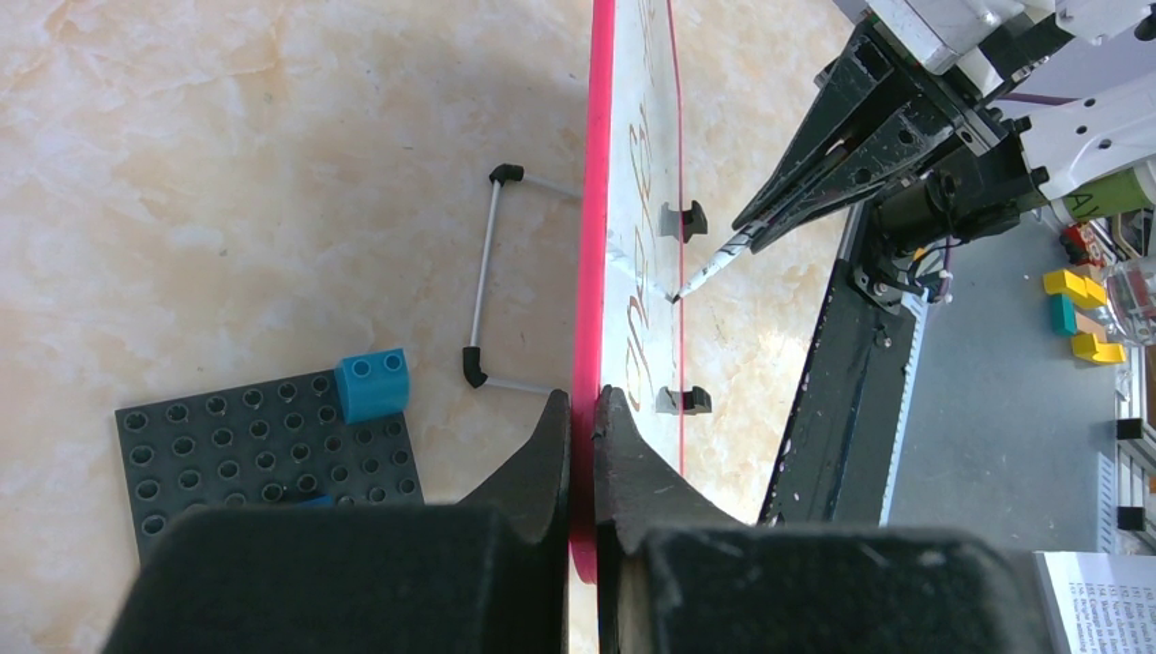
| viewer distance to the dark studded baseplate at pixel (x=254, y=443) (centimeters) | 29.2 |
| sensor-to-small blue brick at pixel (x=371, y=375) distance (centimeters) | 29.8 |
| width of the small blue brick at pixel (x=371, y=375) in scene (centimeters) | 3.5 |
